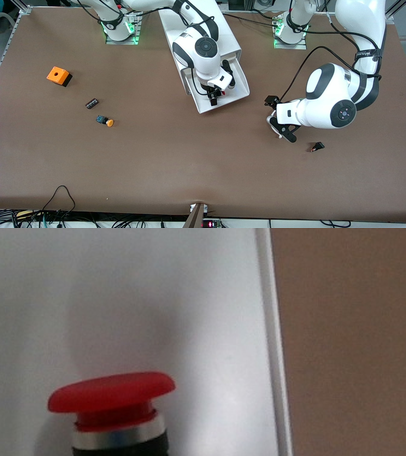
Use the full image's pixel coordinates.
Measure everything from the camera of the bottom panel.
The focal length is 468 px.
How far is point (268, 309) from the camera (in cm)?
16.9
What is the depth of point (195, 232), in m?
0.164
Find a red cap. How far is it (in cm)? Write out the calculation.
Location: (112, 395)
Opposite edges: (53, 411), (163, 395)
Size in pixels = √((163 − 53)² + (411 − 395)²) = 111 px
Actual size ≈ 3.4 cm
Distance = focal length × actual size ÷ size in pixels = 468 × 3.4 ÷ 111 = 14.3 cm
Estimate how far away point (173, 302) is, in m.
0.166
